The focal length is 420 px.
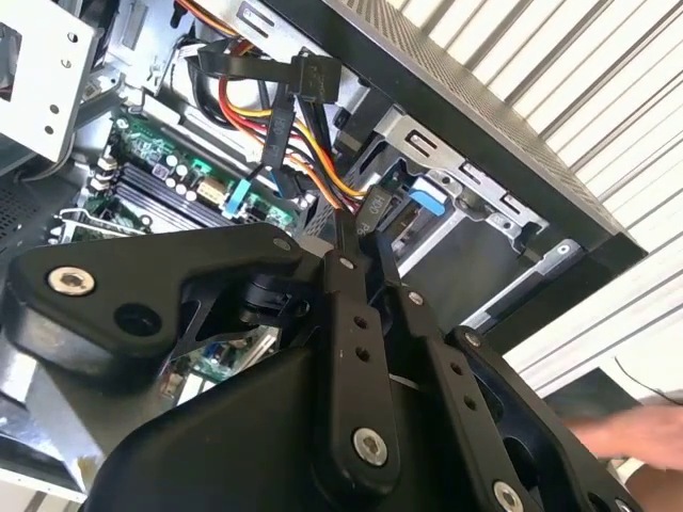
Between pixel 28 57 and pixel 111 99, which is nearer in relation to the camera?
pixel 28 57

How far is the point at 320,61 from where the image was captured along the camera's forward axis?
0.132m

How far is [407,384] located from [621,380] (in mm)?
721

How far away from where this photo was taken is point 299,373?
0.262 feet

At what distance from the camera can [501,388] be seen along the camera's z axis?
0.340ft

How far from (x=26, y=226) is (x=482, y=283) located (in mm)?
327

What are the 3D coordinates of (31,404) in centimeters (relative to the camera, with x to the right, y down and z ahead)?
(-4.8, 2.3, 6.5)

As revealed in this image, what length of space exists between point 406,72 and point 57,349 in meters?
0.125

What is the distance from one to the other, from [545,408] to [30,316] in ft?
0.345

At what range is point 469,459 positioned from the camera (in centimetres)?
6.8

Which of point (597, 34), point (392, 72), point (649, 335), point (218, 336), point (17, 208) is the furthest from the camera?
point (649, 335)

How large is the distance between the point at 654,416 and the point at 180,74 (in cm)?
75.8

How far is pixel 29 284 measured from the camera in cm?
6.3

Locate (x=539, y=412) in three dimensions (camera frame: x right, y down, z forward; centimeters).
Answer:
(4.6, 3.6, 9.6)

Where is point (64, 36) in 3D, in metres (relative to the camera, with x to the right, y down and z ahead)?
(-0.099, -0.078, 0.149)

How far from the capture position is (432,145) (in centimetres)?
15.8

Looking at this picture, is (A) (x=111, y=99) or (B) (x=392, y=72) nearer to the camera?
(B) (x=392, y=72)

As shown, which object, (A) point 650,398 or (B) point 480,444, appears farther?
(A) point 650,398

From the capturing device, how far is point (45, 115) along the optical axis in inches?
6.57

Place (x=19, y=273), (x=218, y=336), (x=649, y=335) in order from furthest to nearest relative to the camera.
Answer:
(x=649, y=335) → (x=218, y=336) → (x=19, y=273)

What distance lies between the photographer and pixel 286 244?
115 mm

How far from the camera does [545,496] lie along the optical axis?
85 millimetres

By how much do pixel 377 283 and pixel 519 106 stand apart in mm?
250
